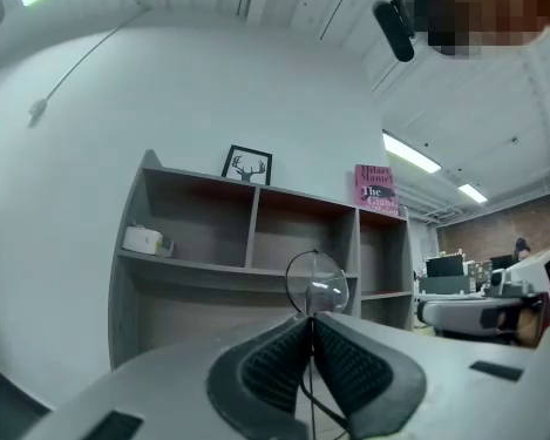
(1) Where along the depth axis is the pink book at pixel (375, 189), counting from the camera, in m?
Solution: Close to 0.631 m.
(2) How far does the spot at (262, 163) lie from the point of view of this shot, in m?
Solution: 0.608 m, roughly.
(3) I need the actual distance from the pink book at pixel (375, 189) to the spot at (205, 251), not the on-screen one. Give it in m.
Solution: Estimated: 0.655 m.
(4) checking depth order, the spot at (236, 309) or the white box at pixel (143, 238) nearer the camera?
Solution: The white box at pixel (143, 238) is closer.
(5) Who's farther from the camera here, the spot at (415, 182) or the spot at (256, 181)?
Solution: the spot at (415, 182)
(6) what depth is the spot at (205, 251) at
Give it in m.
Solution: About 0.509 m.
